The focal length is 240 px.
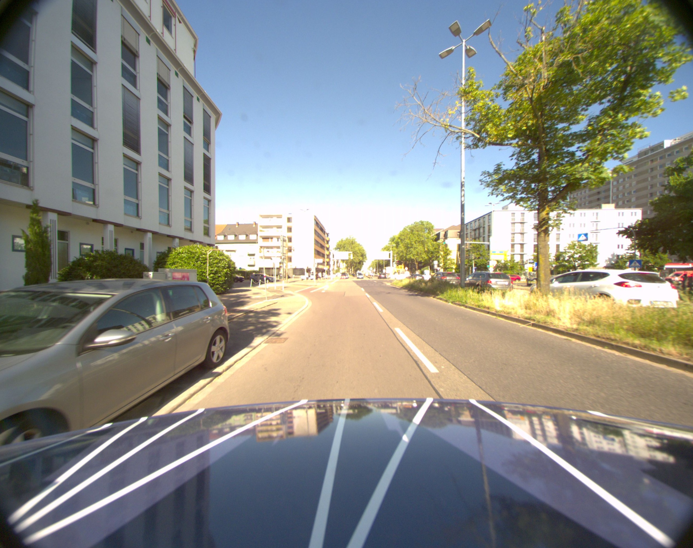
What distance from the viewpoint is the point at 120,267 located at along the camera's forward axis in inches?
355

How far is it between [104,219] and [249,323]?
10.1 m

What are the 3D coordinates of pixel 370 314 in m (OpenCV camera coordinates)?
(0.91, 1.52, 9.90)

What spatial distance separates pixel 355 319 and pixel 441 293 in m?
7.60

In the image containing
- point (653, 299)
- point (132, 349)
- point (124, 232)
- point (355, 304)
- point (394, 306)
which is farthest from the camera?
point (124, 232)

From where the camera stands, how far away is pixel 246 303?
1289cm

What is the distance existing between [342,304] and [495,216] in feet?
220

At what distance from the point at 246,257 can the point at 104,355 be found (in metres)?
71.0

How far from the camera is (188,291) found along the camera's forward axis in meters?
4.03

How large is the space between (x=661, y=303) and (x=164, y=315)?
1200 centimetres

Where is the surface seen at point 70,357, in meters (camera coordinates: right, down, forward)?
(-2.29, 0.66, 2.00)

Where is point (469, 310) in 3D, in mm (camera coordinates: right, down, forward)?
(4996, 1407, 10040)

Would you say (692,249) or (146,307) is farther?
(692,249)

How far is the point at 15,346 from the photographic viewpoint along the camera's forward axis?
2.63 meters

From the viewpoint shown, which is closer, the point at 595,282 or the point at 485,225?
the point at 595,282

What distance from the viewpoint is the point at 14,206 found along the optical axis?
29.4 feet

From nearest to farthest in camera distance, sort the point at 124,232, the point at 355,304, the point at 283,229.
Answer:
the point at 355,304 → the point at 124,232 → the point at 283,229

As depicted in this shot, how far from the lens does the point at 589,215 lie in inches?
2491

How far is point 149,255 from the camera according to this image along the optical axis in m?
14.6

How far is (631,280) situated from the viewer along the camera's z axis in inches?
291

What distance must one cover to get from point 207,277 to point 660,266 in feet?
347

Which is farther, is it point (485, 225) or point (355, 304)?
point (485, 225)

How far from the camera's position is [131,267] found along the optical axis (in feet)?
30.5
